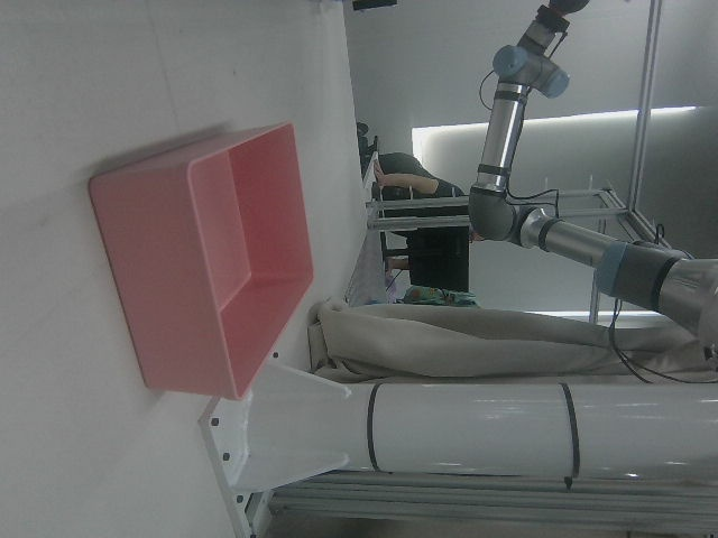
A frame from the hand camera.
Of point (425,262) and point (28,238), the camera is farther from point (425,262).
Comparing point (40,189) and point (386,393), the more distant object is point (386,393).
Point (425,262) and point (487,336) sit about 1.592 meters from each other.
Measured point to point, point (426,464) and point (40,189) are 0.553 meters apart.
